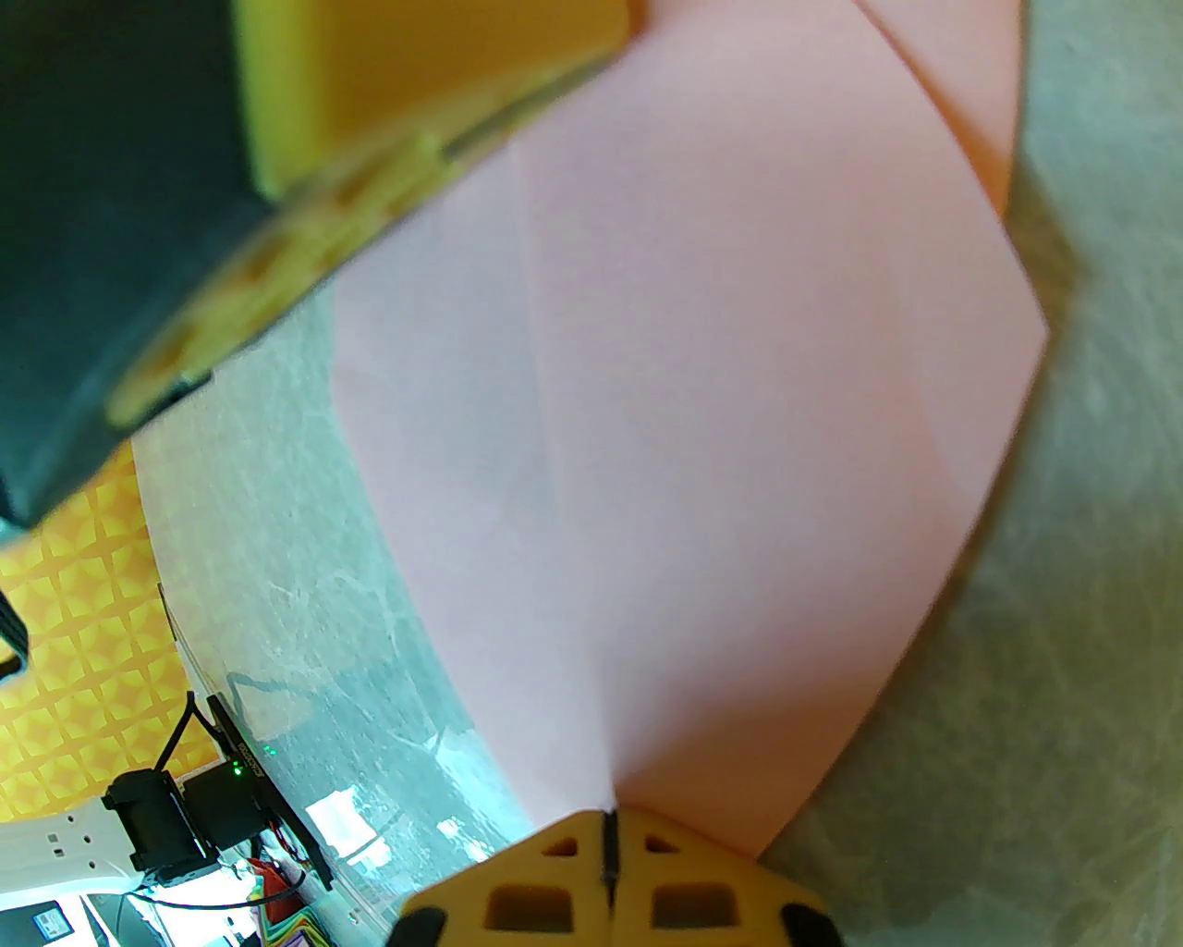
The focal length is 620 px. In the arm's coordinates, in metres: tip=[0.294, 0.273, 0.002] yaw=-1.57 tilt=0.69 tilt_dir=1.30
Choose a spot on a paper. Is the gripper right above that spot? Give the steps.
Paper: at (679, 392)
Going straight down, the gripper lands at: (621, 814)
Gap right in the picture ≈ 0.009 m
Gap up in the picture ≈ 0.066 m
Picture right, in the arm's axes = (cos(yaw), sin(yaw)) = (cos(-1.57), sin(-1.57)) = (0.001, -1.000)
Picture up, in the arm's axes = (-sin(yaw), cos(yaw)) = (1.000, 0.001)
Move = gap right · picture right + gap up · picture up = 0.009 · (0.001, -1.000) + 0.066 · (1.000, 0.001) = (0.066, -0.009) m
Goal = tip + move = (0.294, 0.273) + (0.066, -0.009) = (0.360, 0.264) m
Length of the move = √(0.066² + (-0.009)²) = 0.067 m
Lined up (within 0.02 m)? 0.067 ≥ 0.02, so no
